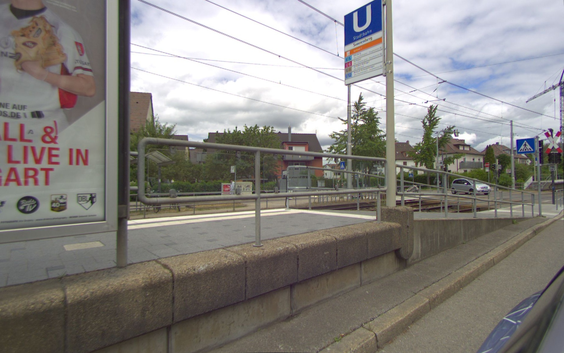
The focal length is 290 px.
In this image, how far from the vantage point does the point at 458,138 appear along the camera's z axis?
70.0m

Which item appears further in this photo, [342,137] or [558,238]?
[342,137]

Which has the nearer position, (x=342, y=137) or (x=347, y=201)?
(x=347, y=201)

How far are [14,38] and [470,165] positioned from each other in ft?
241

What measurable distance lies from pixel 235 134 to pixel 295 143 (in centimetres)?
1654

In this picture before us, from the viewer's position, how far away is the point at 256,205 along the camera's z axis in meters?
16.9

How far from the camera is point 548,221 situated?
9.50 metres

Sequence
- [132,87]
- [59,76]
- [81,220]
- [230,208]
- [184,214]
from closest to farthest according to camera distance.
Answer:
[59,76] < [132,87] < [81,220] < [184,214] < [230,208]

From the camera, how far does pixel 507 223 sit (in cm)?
818

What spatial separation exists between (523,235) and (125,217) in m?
12.8

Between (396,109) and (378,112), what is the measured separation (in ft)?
134

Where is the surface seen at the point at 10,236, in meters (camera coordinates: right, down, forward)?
(-7.33, 1.67, 7.98)

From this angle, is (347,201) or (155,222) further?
(347,201)

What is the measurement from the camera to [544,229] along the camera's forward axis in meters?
8.44

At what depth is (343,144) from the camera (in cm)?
3558

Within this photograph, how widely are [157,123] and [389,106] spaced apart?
26.9m

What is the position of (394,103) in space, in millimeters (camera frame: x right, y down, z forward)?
(1764, -1017, 4431)

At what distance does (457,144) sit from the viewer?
65.9 meters

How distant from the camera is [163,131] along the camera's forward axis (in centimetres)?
2845

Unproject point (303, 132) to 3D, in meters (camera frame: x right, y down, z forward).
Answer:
(4.66, -7.16, 53.36)

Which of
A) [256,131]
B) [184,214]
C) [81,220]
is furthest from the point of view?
[256,131]

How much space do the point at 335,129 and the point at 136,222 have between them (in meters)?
33.0

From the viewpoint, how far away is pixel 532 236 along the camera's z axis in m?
7.28
